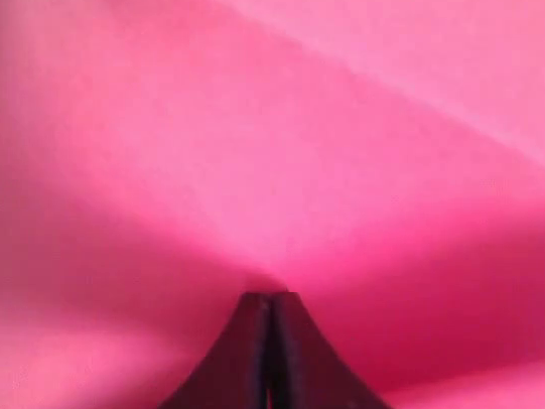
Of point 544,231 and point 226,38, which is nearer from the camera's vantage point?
point 226,38

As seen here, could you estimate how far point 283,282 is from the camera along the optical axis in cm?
11.8

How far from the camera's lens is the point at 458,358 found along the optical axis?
0.13 metres

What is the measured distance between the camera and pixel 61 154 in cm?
10.0

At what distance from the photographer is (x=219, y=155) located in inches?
4.11

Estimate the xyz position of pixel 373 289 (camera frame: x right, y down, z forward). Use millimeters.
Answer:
(24, 20, 120)

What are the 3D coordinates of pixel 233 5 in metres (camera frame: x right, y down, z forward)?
(-0.007, -0.037, 0.092)

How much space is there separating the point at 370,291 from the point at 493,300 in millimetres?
31

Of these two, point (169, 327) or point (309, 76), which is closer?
point (309, 76)

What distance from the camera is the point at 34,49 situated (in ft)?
0.30

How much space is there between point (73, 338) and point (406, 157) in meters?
0.09

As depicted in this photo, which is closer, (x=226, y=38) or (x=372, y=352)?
(x=226, y=38)

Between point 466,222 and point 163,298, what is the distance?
73 millimetres

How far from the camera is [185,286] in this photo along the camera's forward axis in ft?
0.38

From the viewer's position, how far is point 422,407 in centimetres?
13.0

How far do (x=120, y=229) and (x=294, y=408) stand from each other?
5.6 centimetres

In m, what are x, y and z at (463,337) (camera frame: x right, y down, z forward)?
(0.047, 0.033, 0.126)

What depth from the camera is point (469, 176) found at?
11.3 centimetres

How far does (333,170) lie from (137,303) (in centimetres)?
5.5

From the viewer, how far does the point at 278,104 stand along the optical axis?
10.1 centimetres

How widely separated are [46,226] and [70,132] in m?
0.02
